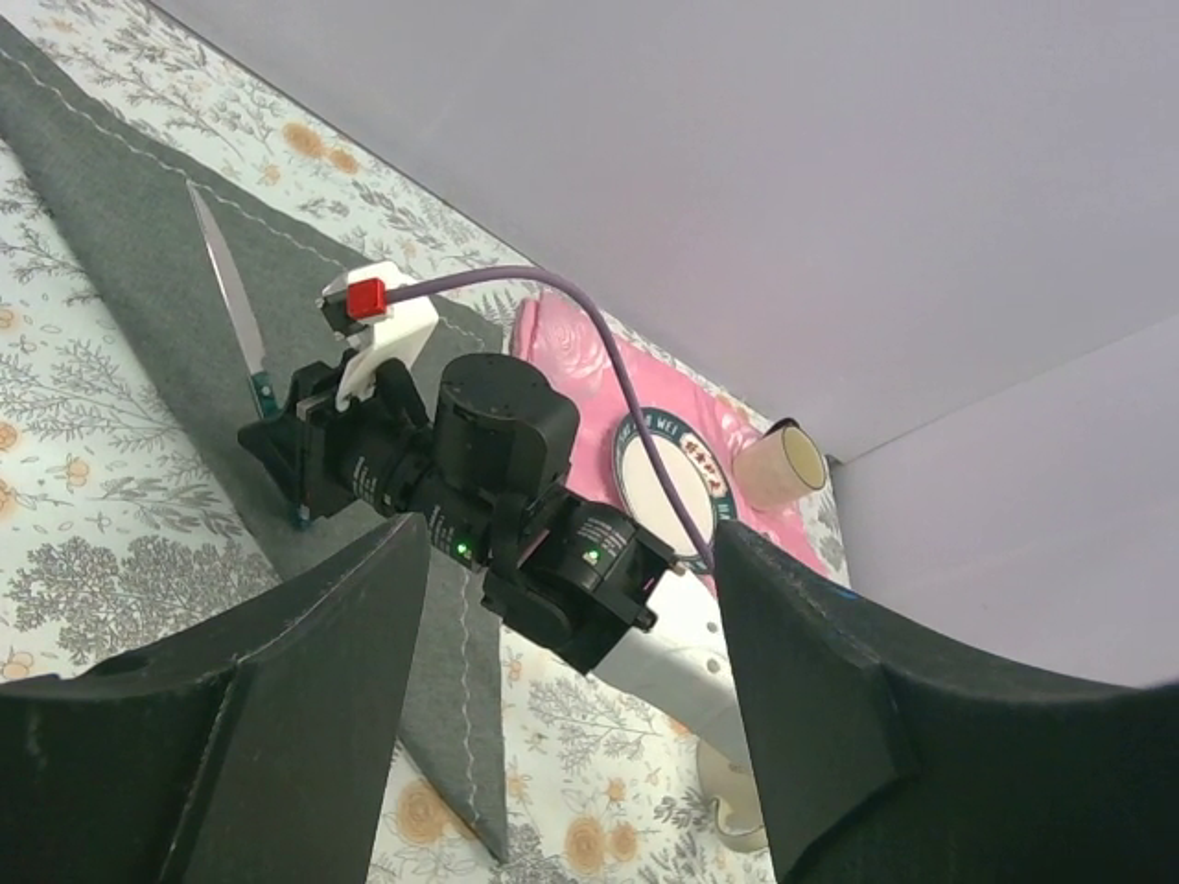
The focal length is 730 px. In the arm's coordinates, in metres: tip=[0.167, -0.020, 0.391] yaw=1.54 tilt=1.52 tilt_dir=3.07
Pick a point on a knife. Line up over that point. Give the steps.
Knife: at (264, 385)
Spot straight below the gripper: (94, 791)
Gap right in the picture ~ -0.001 m
Gap up in the picture ~ 0.233 m
Picture right, in the arm's axes = (cos(yaw), sin(yaw)) = (cos(1.54), sin(1.54)) = (0.031, 1.000)
Picture up, in the arm's axes = (-sin(yaw), cos(yaw)) = (-1.000, 0.031)
Move = gap right * picture right + gap up * picture up = -0.001 * (0.031, 1.000) + 0.233 * (-1.000, 0.031) = (-0.233, 0.006) m
Goal = tip + move = (0.167, -0.020) + (-0.233, 0.006) = (-0.066, -0.014) m
Distance to move = sqrt((-0.233)**2 + 0.006**2) = 0.233 m
Lined up before moving (within 0.02 m)? 0.233 >= 0.02, so no
